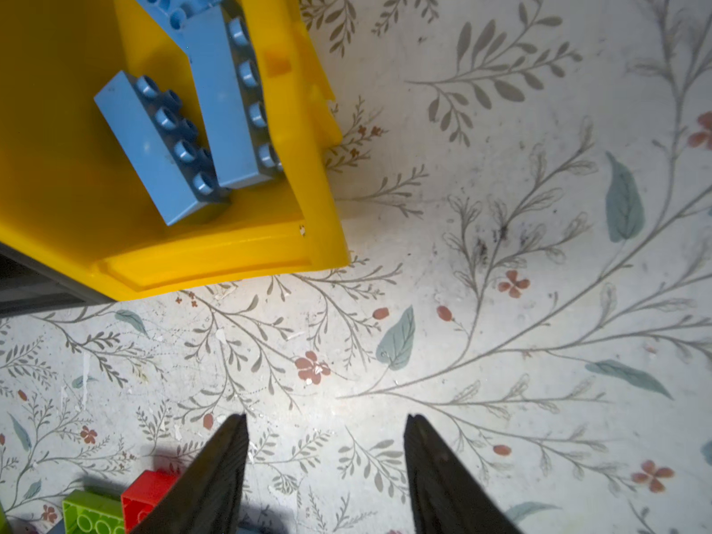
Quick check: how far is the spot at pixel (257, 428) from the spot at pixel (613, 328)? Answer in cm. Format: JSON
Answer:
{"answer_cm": 19.0}
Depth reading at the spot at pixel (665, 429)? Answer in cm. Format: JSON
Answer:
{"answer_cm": 15.0}
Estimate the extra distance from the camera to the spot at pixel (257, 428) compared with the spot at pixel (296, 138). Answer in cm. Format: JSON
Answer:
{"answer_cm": 10.3}
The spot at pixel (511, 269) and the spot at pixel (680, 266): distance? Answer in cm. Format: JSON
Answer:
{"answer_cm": 6.4}
